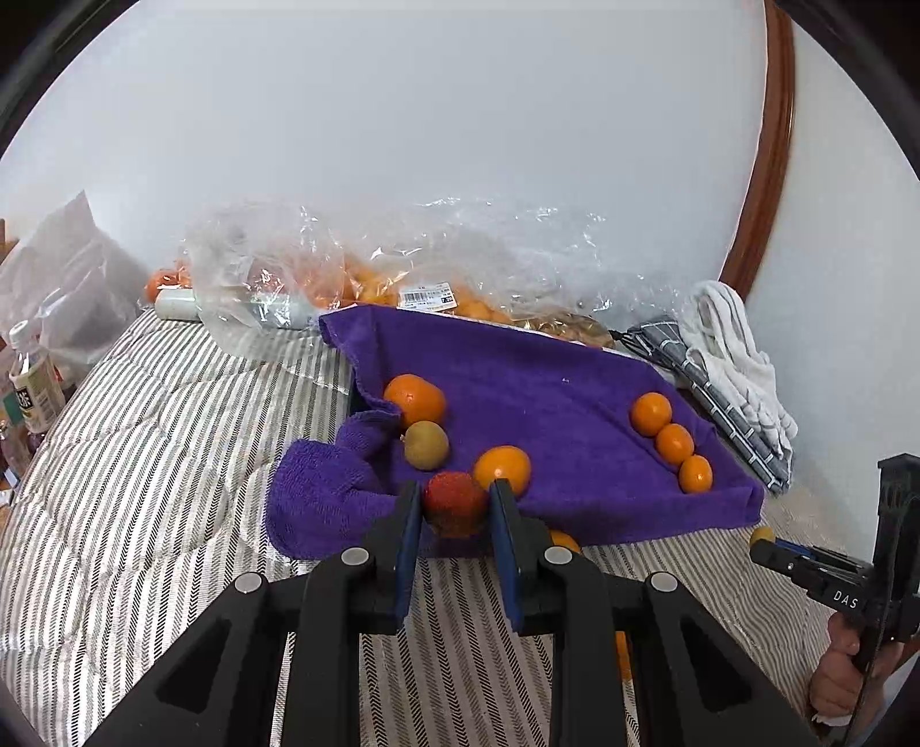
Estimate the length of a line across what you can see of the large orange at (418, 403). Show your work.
Physical span ≈ 3.4 cm
Edge pixels: (400, 375), (430, 421)
Span in the image = √((430 − 400)² + (421 − 375)²) = 55 px
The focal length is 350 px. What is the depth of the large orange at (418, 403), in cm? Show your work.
Depth = focal length × physical span ÷ span in the image = 350 × 3.4 ÷ 55 = 21.6 cm
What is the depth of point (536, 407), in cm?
29.3
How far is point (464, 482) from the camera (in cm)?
11.5
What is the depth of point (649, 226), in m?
0.48
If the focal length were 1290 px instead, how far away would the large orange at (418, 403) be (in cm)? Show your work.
Depth = focal length × physical span ÷ span in the image = 1290 × 3.4 ÷ 55 = 79.7 cm
